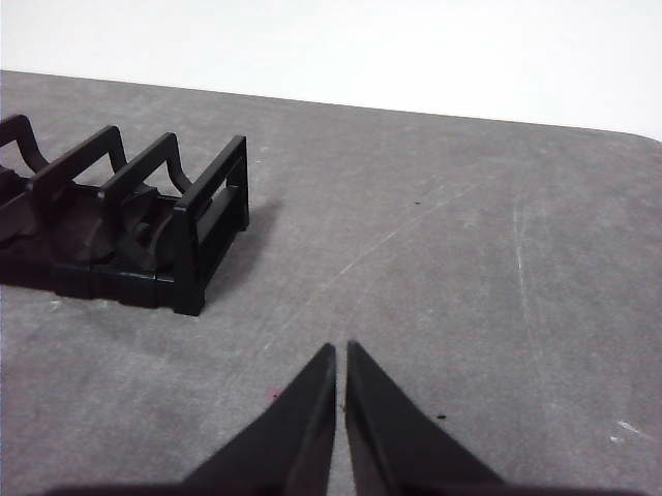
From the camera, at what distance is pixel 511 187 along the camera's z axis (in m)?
0.496

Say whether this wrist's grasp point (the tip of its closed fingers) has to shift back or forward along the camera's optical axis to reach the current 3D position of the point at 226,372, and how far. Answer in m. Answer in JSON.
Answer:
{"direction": "forward", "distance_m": 0.138}

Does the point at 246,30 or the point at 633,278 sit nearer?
the point at 633,278

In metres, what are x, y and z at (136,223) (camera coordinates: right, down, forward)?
(-0.139, -0.016, 0.320)

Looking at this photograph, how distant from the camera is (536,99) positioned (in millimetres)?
664

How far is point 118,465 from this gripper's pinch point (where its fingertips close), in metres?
0.152

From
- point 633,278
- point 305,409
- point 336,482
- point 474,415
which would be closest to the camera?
point 305,409

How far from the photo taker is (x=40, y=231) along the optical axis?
284 mm

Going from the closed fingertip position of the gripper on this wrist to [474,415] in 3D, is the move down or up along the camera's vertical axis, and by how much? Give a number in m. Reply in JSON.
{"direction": "down", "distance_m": 0.061}

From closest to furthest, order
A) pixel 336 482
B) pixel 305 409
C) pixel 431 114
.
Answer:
pixel 305 409 → pixel 336 482 → pixel 431 114

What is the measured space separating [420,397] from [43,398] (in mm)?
196

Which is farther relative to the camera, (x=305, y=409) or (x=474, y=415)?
(x=474, y=415)

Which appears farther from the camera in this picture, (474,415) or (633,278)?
(633,278)

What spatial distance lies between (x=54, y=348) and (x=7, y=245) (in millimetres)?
102

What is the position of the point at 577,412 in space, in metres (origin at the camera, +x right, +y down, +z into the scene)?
(0.131, 0.092, 0.258)

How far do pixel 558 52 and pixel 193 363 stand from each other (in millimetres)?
617

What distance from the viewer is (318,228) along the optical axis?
15.59 inches

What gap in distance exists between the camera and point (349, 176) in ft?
1.603

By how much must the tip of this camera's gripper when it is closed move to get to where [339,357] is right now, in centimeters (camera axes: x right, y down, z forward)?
(-0.1, 3.6, 15.5)

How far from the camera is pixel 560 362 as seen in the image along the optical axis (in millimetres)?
289

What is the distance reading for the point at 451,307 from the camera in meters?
0.324

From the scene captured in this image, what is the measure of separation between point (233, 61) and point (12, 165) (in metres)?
0.334

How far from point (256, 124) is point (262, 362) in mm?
398

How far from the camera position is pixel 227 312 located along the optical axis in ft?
0.991

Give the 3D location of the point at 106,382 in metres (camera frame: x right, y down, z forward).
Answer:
(-0.124, 0.072, 0.249)

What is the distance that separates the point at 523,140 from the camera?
62.9 cm

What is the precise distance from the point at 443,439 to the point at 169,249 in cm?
27.4
